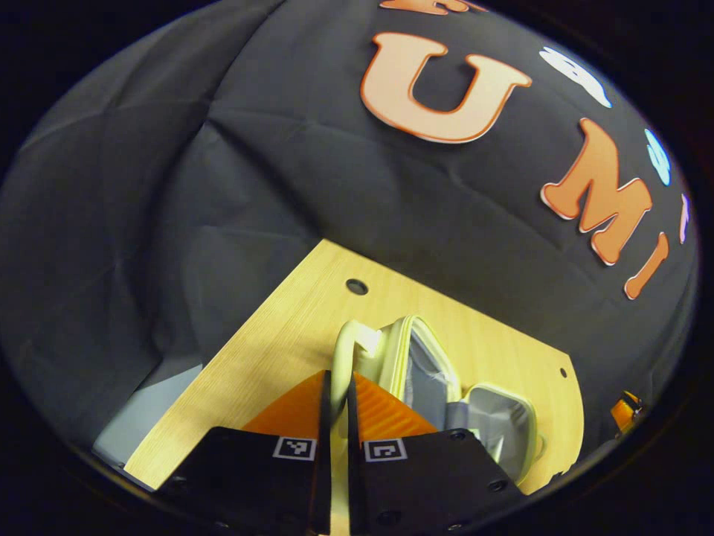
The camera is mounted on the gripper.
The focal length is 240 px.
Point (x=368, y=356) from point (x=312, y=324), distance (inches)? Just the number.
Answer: 10.4
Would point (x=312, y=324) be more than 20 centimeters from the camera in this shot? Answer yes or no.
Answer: Yes.
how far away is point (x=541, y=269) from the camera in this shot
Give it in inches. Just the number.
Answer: 18.4
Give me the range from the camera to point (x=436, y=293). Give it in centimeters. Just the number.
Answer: 66.9
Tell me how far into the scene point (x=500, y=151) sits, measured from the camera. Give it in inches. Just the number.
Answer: 14.4
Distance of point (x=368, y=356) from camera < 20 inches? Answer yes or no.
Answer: Yes.
